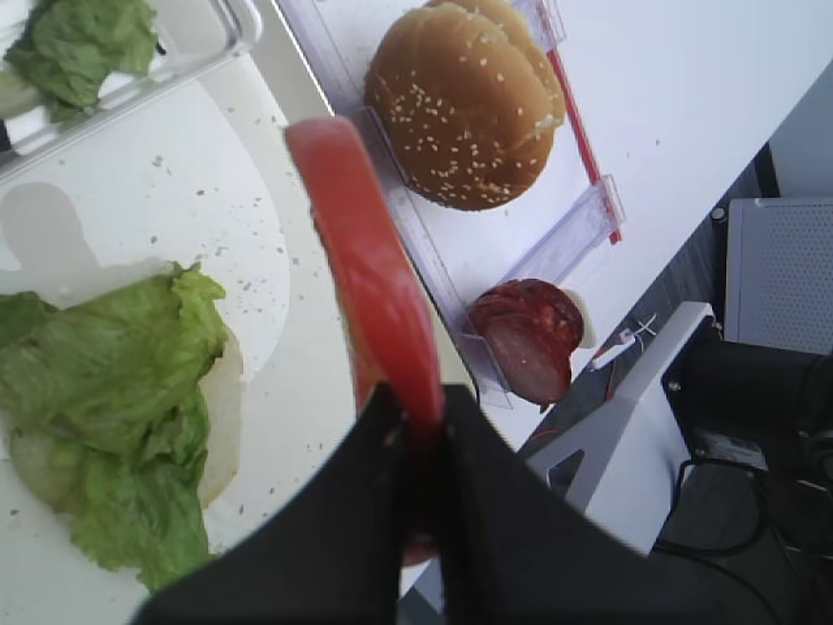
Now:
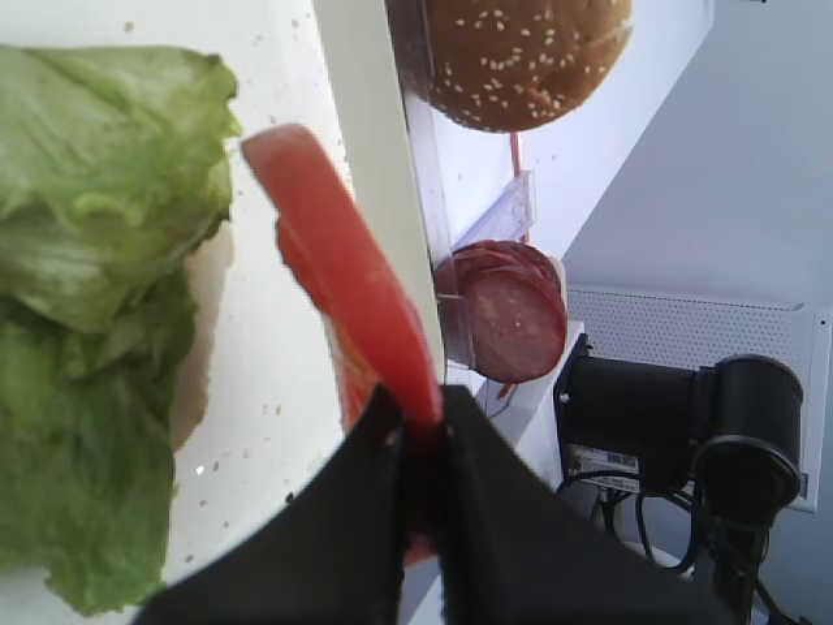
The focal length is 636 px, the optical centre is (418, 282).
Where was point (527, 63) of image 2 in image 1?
[465, 169]
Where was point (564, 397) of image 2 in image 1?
[674, 386]
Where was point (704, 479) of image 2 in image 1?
[821, 470]
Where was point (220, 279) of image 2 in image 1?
[235, 383]
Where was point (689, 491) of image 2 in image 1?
[817, 479]
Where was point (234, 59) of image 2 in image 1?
[238, 223]
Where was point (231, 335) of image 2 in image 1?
[268, 405]
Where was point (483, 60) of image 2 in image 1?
[432, 171]
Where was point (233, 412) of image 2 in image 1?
[280, 453]
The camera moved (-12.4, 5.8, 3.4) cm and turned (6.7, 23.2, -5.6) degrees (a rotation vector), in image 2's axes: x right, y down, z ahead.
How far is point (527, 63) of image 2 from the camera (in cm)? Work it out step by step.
In image 1: (465, 169)
Lens distortion: small
With the camera's turn undone = (465, 169) rotated by (-6.7, -23.2, 5.6) degrees = (209, 234)
Parallax in x = 209 - 527 = -318 px
Pixels from centre = 209 - 418 = -209 px
Depth = (focal length * move right - pixels from centre * move ahead) / parallax = (636 * (-12.4) - (-209) * 3.4) / (-318) = (-7886.4 - (-710.6)) / (-318) = -7175.8 / (-318) = 22.6 cm
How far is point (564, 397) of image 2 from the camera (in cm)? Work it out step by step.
In image 1: (674, 386)
Lens distortion: small
With the camera's turn undone = (674, 386) rotated by (-6.7, -23.2, 5.6) degrees = (393, 466)
Parallax in x = 393 - 564 = -171 px
Pixels from centre = 393 - 418 = -25 px
Depth = (focal length * move right - pixels from centre * move ahead) / parallax = (636 * (-12.4) - (-25) * 3.4) / (-171) = (-7886.4 - (-85)) / (-171) = -7801.4 / (-171) = 45.6 cm
